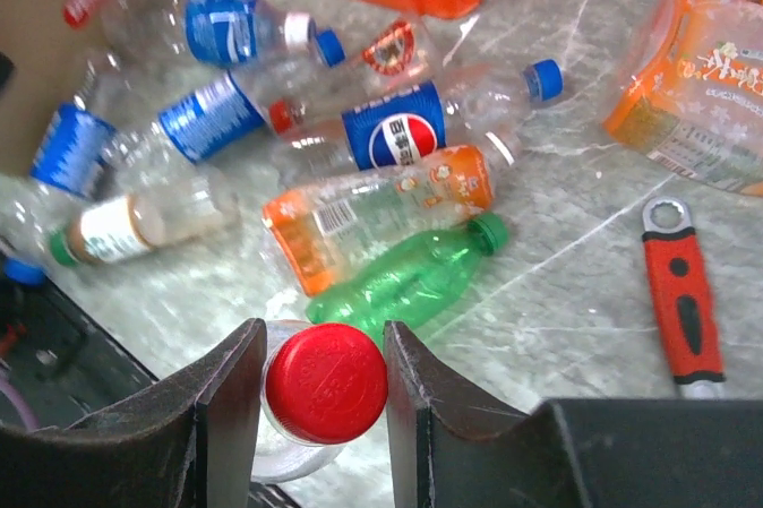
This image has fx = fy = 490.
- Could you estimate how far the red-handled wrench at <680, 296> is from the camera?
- Roughly 337 mm
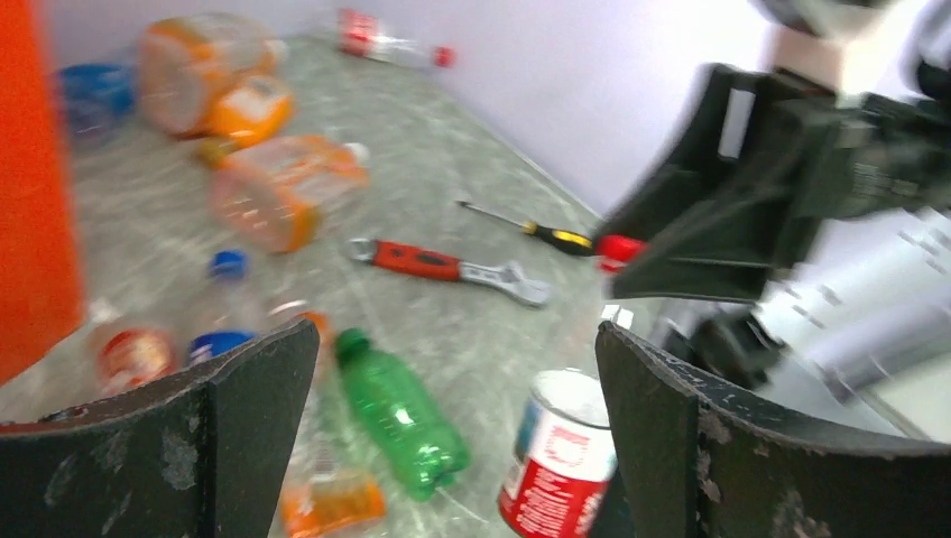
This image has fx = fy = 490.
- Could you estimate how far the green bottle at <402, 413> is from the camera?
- Roughly 383 mm
